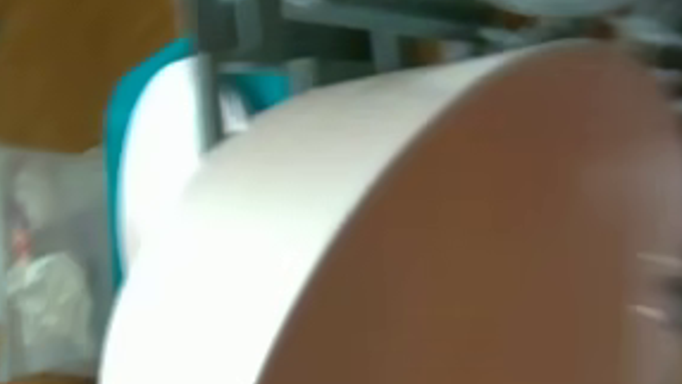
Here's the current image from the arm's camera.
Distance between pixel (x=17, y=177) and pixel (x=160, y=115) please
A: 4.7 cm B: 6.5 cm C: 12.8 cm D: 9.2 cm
C
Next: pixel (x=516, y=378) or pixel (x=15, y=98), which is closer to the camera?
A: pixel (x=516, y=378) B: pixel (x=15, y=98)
A
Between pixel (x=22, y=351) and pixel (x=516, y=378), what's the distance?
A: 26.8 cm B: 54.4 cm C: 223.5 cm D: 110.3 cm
B
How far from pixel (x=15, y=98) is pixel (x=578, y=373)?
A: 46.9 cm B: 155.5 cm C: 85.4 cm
C
